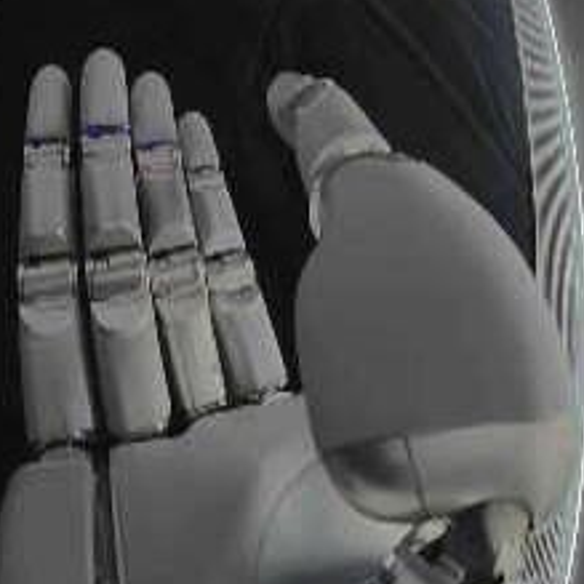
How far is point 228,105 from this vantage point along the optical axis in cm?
65.6

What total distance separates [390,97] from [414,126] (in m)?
0.107

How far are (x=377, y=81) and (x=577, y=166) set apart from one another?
106.8cm

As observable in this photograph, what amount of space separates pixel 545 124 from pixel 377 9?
997 mm

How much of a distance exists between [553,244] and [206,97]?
1320mm

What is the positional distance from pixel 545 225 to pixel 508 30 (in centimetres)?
92.0

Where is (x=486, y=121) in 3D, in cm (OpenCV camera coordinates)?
(75.7, -49.5, 118.3)

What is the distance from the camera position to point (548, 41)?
1385 millimetres

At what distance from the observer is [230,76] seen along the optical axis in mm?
658

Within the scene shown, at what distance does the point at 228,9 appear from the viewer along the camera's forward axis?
2.141 ft

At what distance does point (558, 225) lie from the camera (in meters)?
1.187

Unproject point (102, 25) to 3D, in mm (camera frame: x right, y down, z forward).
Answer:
(-353, -372, 515)

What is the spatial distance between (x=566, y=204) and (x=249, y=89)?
4.321 feet

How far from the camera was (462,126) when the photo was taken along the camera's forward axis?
42.69 inches

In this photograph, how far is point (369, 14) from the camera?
0.880 m

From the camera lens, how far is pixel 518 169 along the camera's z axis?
4.241 ft

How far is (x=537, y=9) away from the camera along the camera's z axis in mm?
1456

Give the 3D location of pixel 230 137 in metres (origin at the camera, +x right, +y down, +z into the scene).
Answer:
(-0.120, -0.239, 0.659)
